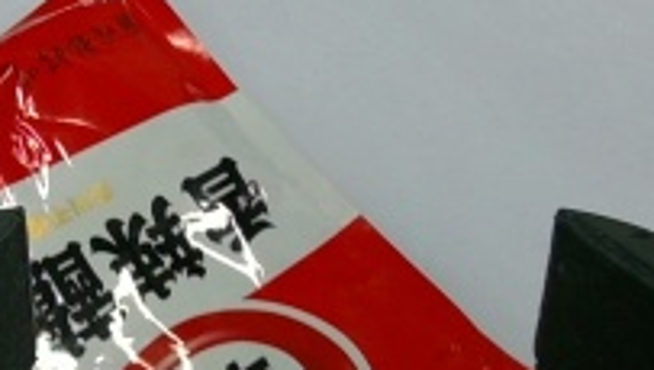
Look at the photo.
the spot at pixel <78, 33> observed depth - 0.203 m.
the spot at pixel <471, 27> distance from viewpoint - 0.309 m.
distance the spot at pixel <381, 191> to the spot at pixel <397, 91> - 0.051 m.
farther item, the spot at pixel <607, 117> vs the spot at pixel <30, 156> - The spot at pixel <607, 117>.
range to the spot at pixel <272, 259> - 0.201 m.
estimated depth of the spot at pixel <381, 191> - 0.235 m.
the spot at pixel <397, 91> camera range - 0.268 m.
